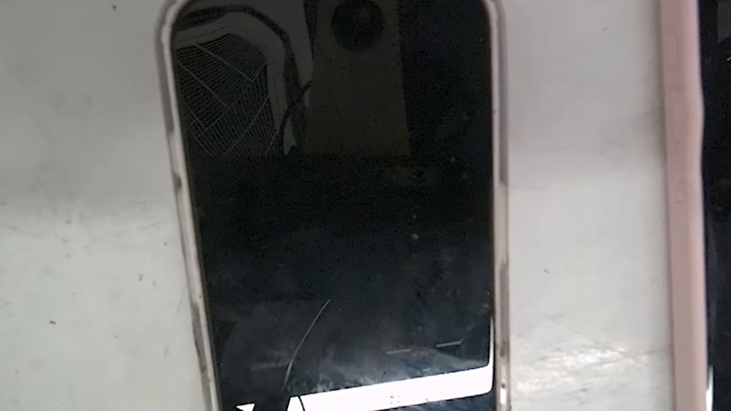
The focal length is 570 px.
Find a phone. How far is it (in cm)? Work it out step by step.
Location: (333, 72)
Endpoints: (191, 289), (502, 270)
Span in the image = √((502 - 191)² + (289 - 270)²) = 312 px
True span ≈ 7.6 cm
Depth = focal length × true span / span in the image = 570 × 7.6 / 312 = 13.9 cm
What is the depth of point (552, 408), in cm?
14.9
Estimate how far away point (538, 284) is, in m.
0.141
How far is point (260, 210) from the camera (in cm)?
13.3
